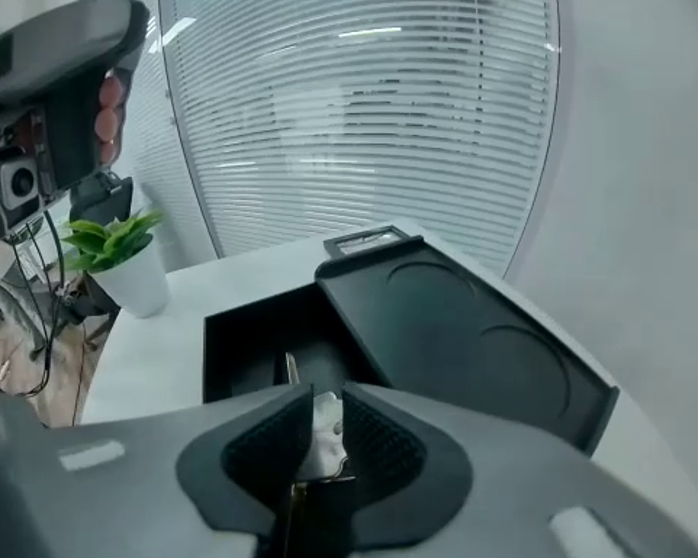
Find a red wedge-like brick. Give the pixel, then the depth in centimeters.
I can't see the red wedge-like brick here.

What's the z-distance of pixel 257,197 from the camera? (Unit: centimeters)
Estimated at 76.1 cm.

Can you estimate how far pixel 333,115 is from the white table seen at 155,370? (Unit: centimeters)
Close to 66.9 cm.

